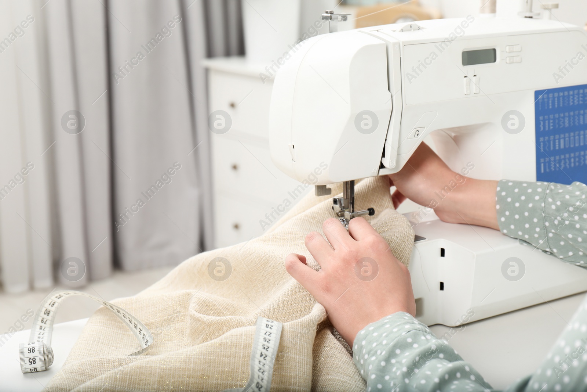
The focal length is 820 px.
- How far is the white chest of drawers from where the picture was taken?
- 2.81 meters
